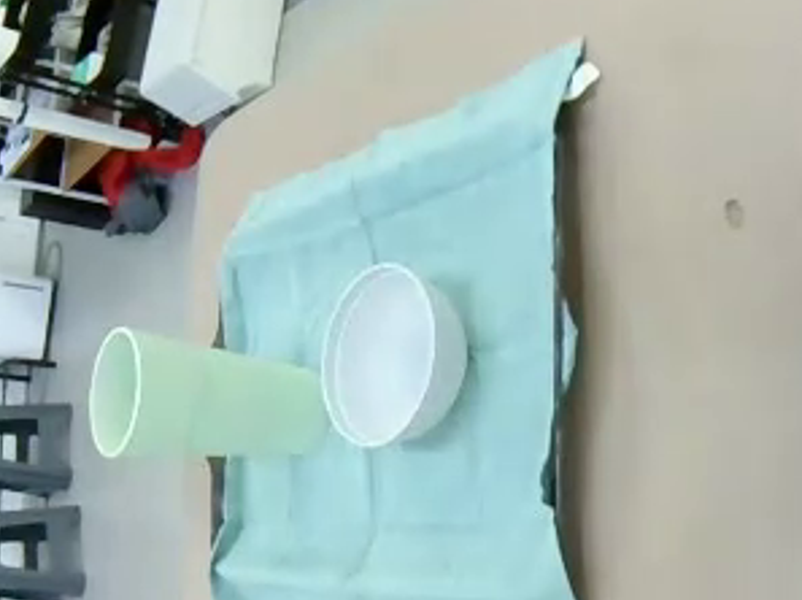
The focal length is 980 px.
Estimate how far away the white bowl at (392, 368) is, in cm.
54.3
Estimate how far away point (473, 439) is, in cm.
51.0
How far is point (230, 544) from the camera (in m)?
0.606
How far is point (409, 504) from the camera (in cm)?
52.1
